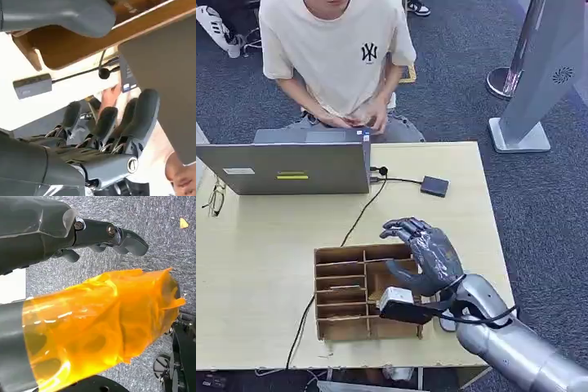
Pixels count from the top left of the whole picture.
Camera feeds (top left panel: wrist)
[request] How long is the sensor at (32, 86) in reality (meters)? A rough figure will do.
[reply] 0.07
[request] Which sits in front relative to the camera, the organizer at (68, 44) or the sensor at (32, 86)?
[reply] organizer
